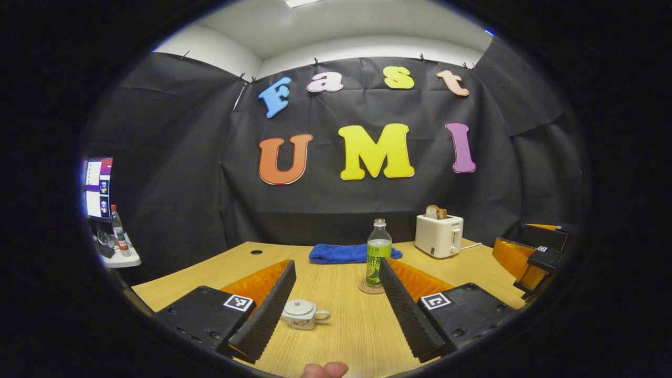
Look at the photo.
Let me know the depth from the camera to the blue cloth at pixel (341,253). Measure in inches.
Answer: 22.9in.
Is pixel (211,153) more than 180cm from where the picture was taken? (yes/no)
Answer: No.
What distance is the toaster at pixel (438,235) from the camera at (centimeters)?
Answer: 44.9cm.
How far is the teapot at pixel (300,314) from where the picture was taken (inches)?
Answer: 7.4in.
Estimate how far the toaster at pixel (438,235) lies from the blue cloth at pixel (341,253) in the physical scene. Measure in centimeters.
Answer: 34.8cm.
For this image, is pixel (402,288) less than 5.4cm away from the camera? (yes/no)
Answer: No.
